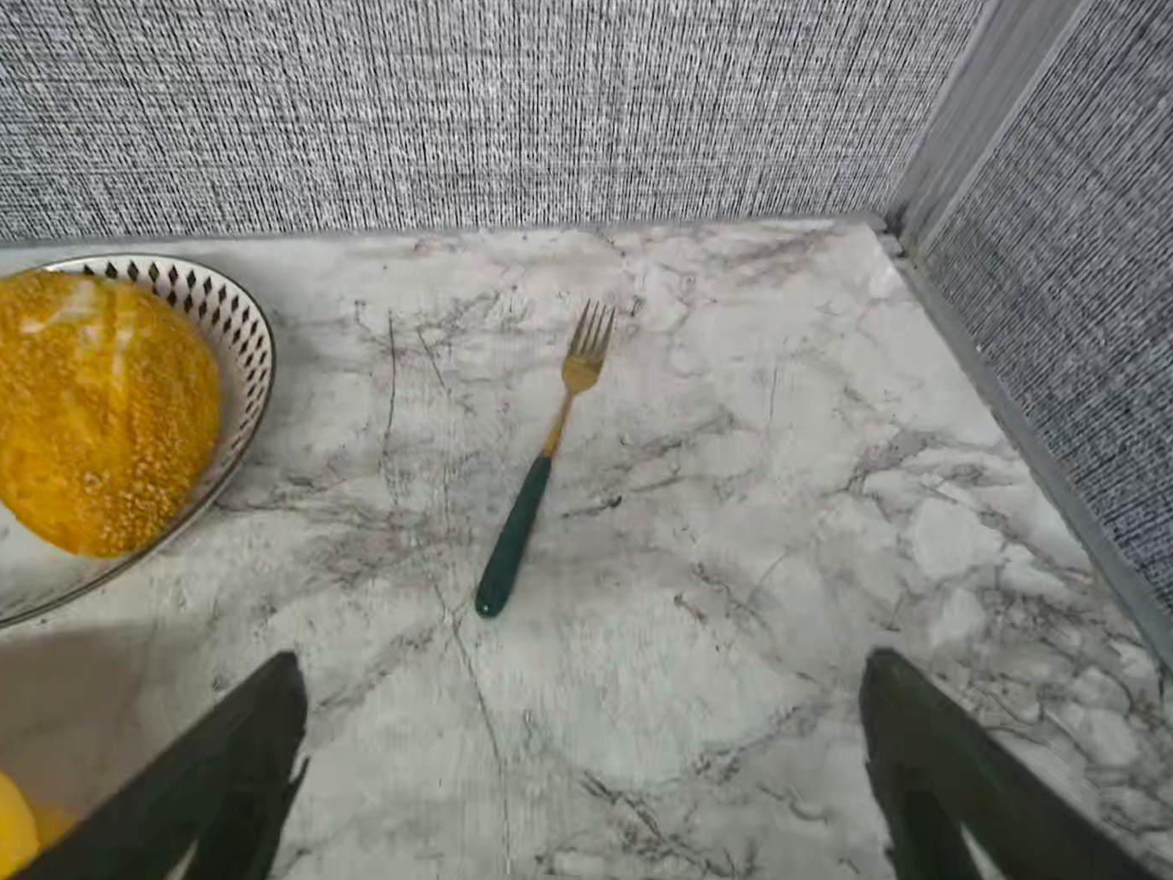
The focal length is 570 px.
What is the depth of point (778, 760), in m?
0.251
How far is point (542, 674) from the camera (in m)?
0.264
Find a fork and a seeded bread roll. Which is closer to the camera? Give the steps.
Fork: pixel (586, 355), depth ≈ 37.8 cm
Seeded bread roll: pixel (83, 383), depth ≈ 25.1 cm
Compare the depths: 25.1 < 37.8
Closer to the camera: seeded bread roll
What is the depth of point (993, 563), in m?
0.314
